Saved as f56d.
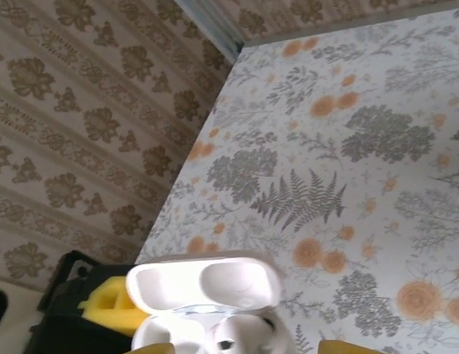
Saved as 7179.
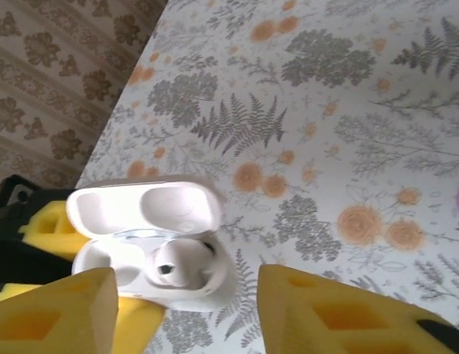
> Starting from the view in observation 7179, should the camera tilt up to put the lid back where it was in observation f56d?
Yes.
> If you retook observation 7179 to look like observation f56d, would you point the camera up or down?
Up.
